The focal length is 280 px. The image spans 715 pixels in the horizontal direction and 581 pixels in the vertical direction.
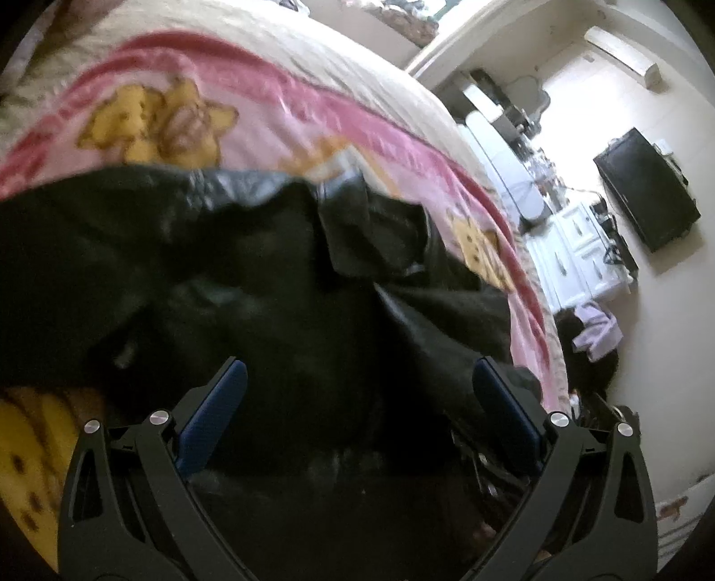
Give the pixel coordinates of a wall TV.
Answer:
(646, 187)

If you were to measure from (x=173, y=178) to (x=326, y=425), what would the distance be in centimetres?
22.9

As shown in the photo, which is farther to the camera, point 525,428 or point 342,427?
point 342,427

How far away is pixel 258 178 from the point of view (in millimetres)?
227

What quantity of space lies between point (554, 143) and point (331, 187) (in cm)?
229.9

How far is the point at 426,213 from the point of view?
14.73 inches

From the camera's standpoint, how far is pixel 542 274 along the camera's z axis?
1.316 metres

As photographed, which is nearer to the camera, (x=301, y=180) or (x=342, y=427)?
(x=342, y=427)

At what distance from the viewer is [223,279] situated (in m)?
0.185

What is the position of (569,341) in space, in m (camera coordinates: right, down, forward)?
(1.024, 0.254, 1.033)

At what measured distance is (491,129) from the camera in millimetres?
1673

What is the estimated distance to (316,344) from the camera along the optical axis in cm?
21.9

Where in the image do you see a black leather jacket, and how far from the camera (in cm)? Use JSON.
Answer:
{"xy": [277, 286], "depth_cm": 21.6}

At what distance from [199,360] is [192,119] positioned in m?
0.265

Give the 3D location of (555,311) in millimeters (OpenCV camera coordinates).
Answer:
(1054, 116, 1197)

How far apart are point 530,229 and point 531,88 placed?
168.6 cm

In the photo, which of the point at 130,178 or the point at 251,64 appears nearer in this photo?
the point at 130,178

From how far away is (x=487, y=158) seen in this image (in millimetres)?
1685

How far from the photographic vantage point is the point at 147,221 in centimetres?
15.0
